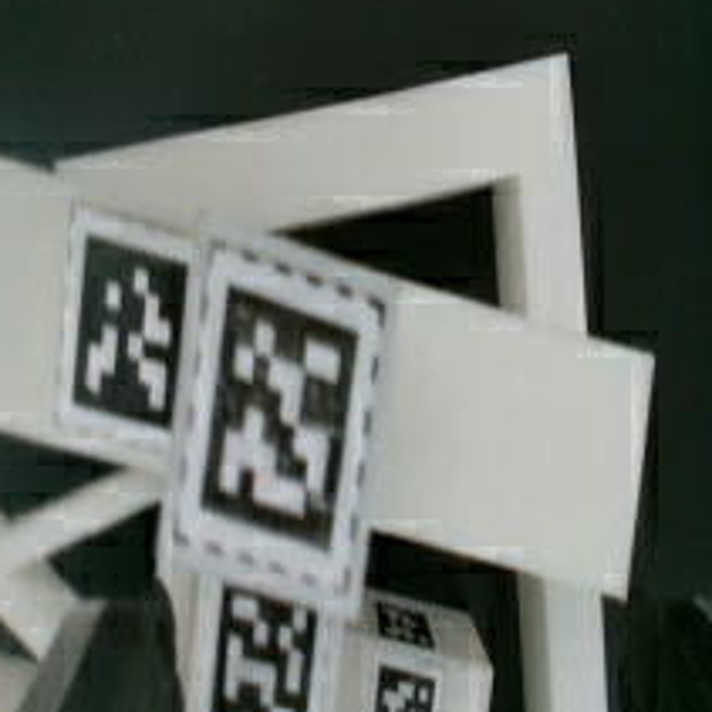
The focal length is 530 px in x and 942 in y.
Estimate how far from the lens the point at (430, 690) is. Answer in centimeters. Round it. Answer in a sentence.
The distance from the camera to the point at (430, 690) is 19 cm.

Estimate how far from the lens the point at (200, 32) is. Answer in centimeters. Round it. Answer in a sentence.
The distance from the camera to the point at (200, 32) is 20 cm.

Estimate how far from the lens the point at (18, 248) is. Answer in centimeters. Round it. Answer in a sentence.
The distance from the camera to the point at (18, 248) is 11 cm.

Estimate how far from the lens the point at (632, 140) is. Answer in centimeters. Round it. Answer in a sentence.
The distance from the camera to the point at (632, 140) is 21 cm.

Estimate how far from the lens the point at (55, 150) is. Answer in centimeters. Round it. Answer in a sentence.
The distance from the camera to the point at (55, 150) is 20 cm.

Estimate how far from the lens the point at (335, 494) is. Answer in centimeters. Round it. Answer in a sentence.
The distance from the camera to the point at (335, 494) is 8 cm.

